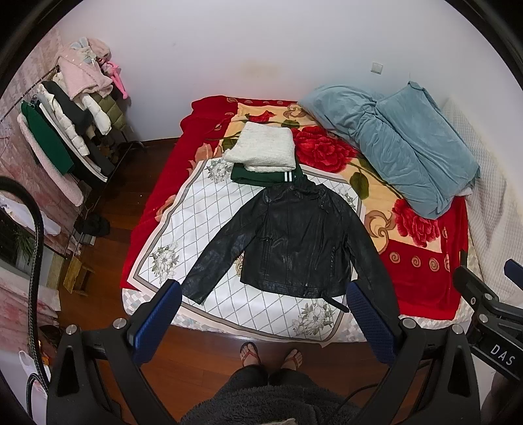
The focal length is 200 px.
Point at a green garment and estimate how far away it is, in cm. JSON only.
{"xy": [240, 174], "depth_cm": 89.6}
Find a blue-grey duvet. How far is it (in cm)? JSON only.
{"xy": [402, 131], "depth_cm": 81.6}
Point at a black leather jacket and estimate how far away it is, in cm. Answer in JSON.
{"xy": [300, 236], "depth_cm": 77.1}
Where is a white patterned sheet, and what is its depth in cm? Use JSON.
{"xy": [209, 198], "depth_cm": 88.4}
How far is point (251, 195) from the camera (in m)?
0.89
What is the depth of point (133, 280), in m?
0.67
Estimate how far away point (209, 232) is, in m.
0.80
